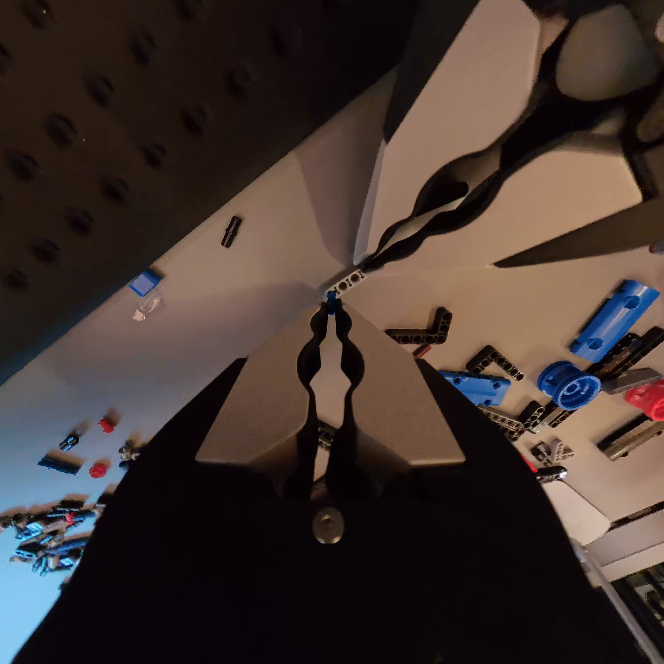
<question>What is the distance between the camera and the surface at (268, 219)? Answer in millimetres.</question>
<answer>approximately 145 mm</answer>
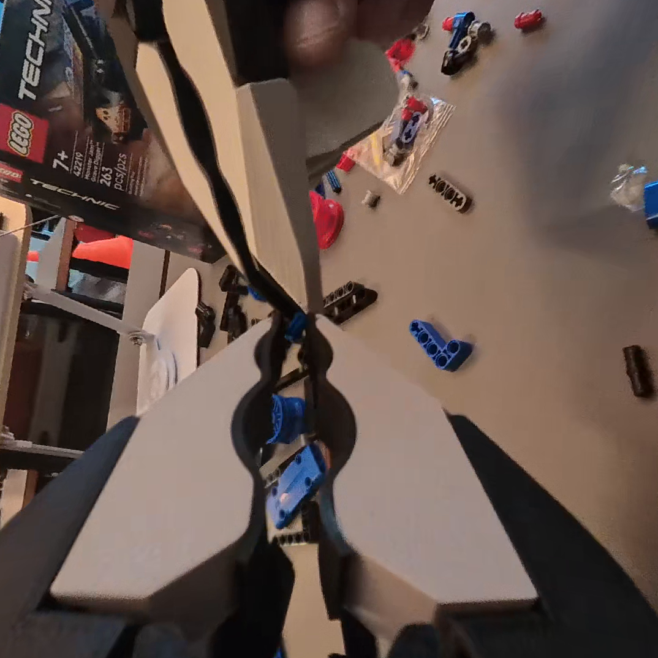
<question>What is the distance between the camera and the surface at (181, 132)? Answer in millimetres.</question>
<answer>approximately 159 mm</answer>
